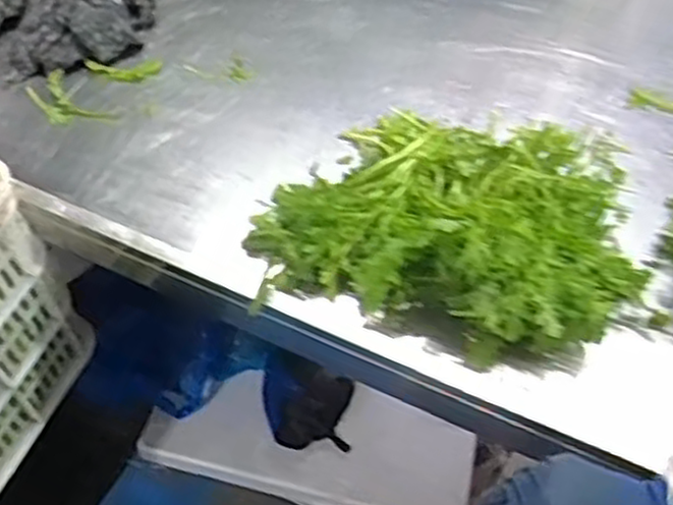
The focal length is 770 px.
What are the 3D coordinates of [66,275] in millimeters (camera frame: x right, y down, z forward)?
(-418, 35, 1177)

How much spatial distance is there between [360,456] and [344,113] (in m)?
0.58

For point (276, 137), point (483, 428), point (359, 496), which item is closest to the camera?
point (483, 428)

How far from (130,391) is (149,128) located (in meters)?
0.54

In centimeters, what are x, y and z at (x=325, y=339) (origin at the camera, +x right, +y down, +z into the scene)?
(-1.1, 8.0, 71.0)

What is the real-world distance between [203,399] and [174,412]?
0.05m

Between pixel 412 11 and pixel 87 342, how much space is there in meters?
0.59

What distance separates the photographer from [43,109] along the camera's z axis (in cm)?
90.6

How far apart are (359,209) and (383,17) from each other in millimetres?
349

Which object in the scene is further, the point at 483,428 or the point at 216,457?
the point at 216,457

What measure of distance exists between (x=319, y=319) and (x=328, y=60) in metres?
0.38

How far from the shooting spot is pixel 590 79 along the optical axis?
2.958 feet

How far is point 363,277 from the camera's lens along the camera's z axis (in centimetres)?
69.4

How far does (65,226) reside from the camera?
31.48 inches

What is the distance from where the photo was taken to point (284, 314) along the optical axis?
2.359 ft

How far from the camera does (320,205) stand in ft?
2.32

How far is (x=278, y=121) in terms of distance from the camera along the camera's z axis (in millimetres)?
884

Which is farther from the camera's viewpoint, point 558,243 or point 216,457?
point 216,457

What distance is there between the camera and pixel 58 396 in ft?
3.09

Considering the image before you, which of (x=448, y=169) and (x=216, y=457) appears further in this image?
(x=216, y=457)

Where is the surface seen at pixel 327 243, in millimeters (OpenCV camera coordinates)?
(-9, -8, 720)

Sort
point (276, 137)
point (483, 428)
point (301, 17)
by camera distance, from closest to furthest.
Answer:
point (483, 428) < point (276, 137) < point (301, 17)

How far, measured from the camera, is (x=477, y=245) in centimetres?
66.5
